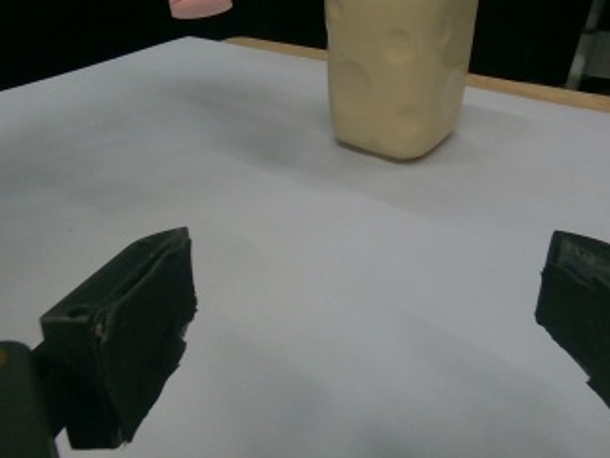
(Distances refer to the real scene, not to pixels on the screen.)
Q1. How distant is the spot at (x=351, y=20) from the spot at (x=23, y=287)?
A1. 0.244m

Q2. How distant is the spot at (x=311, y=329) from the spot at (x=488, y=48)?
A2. 1.812m

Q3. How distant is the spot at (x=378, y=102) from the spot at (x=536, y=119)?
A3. 0.161m

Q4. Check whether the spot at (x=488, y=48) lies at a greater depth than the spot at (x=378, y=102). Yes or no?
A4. yes

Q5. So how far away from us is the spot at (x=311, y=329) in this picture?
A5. 0.189m

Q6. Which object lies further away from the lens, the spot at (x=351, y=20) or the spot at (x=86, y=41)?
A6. the spot at (x=86, y=41)

